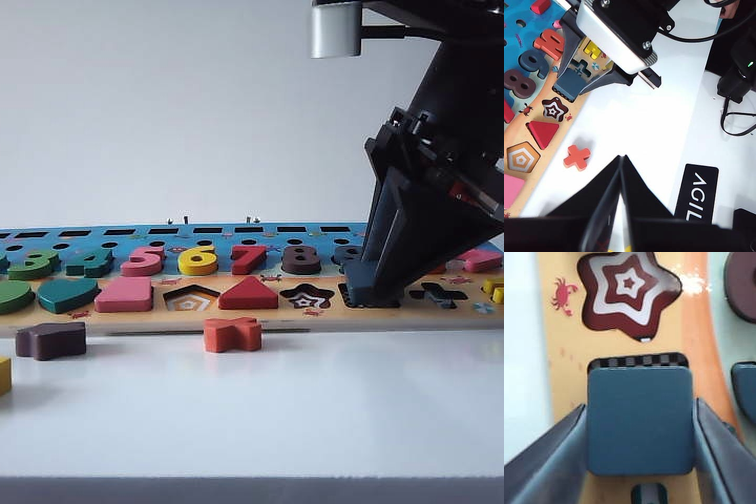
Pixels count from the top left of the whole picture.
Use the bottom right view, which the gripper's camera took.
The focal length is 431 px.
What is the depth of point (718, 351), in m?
0.14
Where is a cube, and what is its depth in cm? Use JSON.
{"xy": [640, 419], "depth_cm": 11.6}
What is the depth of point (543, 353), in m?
0.14
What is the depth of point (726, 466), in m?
0.08
